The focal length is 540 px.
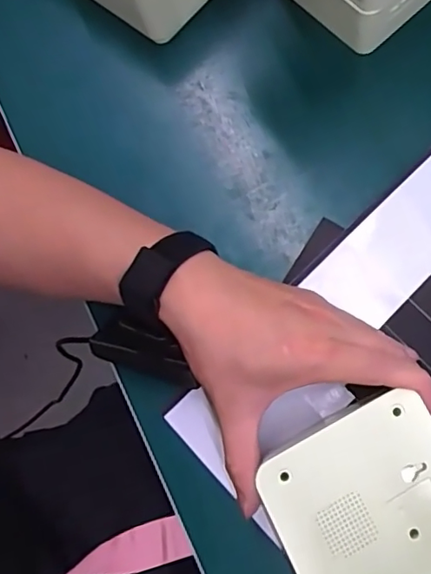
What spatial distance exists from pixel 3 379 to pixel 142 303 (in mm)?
968

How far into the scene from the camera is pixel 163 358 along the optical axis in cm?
34.6

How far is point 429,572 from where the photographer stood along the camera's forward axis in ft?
0.898

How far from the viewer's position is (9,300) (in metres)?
1.136

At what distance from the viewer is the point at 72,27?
455 mm

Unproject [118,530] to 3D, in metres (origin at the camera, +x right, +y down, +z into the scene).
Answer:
(-0.067, 0.183, 0.445)

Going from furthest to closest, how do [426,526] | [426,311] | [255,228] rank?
[255,228] → [426,311] → [426,526]

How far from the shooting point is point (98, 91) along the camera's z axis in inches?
16.93

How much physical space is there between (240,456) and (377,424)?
78 millimetres

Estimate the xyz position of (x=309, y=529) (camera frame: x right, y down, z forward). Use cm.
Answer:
(5.2, 12.7, 28.9)

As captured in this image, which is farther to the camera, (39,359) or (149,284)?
(39,359)

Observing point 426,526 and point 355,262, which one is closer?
point 426,526

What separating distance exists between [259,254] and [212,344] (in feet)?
0.332

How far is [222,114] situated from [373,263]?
16.4 cm

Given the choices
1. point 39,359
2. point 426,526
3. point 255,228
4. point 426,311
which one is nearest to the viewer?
point 426,526

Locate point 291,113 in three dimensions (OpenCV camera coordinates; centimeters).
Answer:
(6.4, -14.3, 43.0)

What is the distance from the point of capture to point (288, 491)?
294 millimetres

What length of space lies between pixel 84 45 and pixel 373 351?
33.5 cm

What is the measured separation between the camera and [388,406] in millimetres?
293

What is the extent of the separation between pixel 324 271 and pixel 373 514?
15.7 centimetres

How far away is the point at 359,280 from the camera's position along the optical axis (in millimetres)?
362

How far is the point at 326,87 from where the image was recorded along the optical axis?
1.374ft
